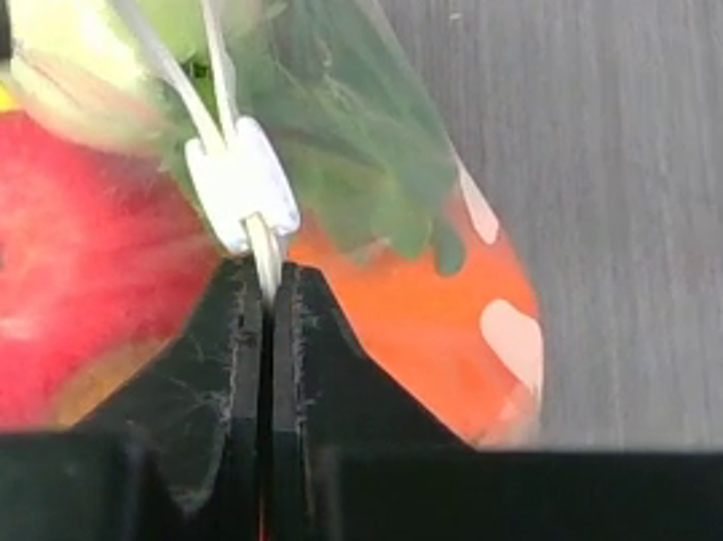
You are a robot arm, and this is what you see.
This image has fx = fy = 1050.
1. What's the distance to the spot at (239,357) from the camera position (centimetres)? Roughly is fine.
11 cm
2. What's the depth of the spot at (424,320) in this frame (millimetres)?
184 mm
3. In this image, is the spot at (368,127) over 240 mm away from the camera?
No
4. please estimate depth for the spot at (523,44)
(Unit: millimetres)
383 mm
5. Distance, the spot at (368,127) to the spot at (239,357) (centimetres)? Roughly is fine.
9 cm
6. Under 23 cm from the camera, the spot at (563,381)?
No
